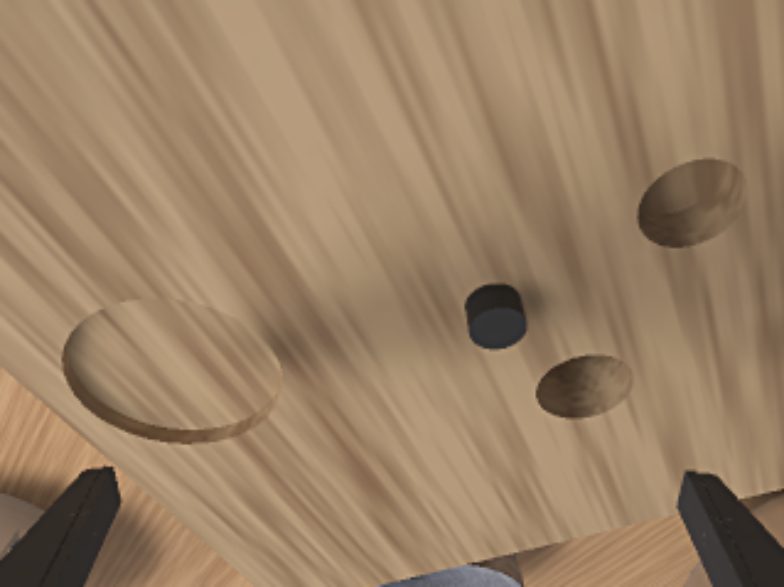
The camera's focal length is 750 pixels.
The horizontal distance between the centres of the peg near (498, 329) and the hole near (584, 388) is 32 mm.
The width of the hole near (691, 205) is 18 mm.
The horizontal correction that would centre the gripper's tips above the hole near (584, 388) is 42 mm.
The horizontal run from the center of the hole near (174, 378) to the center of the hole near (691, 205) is 100 mm.
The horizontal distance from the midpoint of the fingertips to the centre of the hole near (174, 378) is 43 mm.
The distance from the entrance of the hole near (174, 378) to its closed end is 4 mm.
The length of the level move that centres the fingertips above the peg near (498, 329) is 22 mm.
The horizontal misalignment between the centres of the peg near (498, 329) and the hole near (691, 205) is 37 mm.
